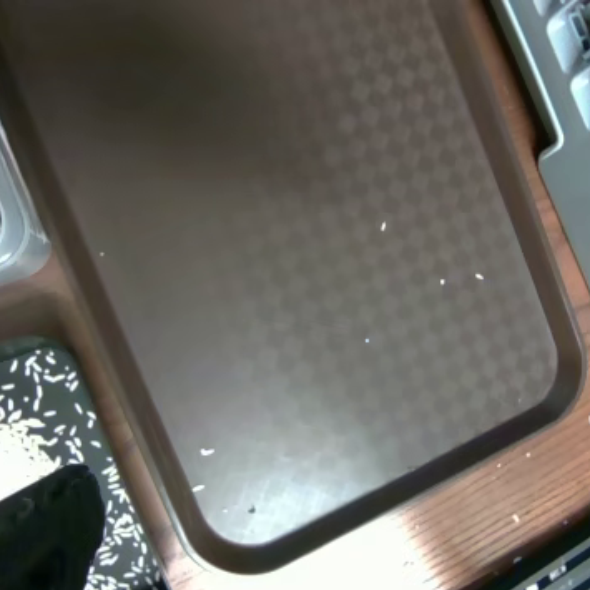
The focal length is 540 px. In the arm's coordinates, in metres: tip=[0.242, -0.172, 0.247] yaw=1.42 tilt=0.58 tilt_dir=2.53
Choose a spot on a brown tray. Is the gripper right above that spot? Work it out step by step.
Brown tray: pixel (261, 147)
Going straight down, the gripper lands at: (236, 375)
Gap right in the image ≈ 0.012 m
Gap up in the image ≈ 0.146 m
Image right, in the arm's axes = (cos(yaw), sin(yaw)) = (cos(1.42), sin(1.42)) = (0.150, 0.989)
Image up, in the arm's axes = (-sin(yaw), cos(yaw)) = (-0.989, 0.150)
Move = gap right × image right + gap up × image up = 0.012 × (0.150, 0.989) + 0.146 × (-0.989, 0.150) = (-0.143, 0.034) m
Goal = tip + move = (0.242, -0.172) + (-0.143, 0.034) = (0.099, -0.138) m
Distance to move = √((-0.143)² + 0.034²) = 0.147 m
Lined up (within 0.02 m)? 0.147 ≥ 0.02, so no
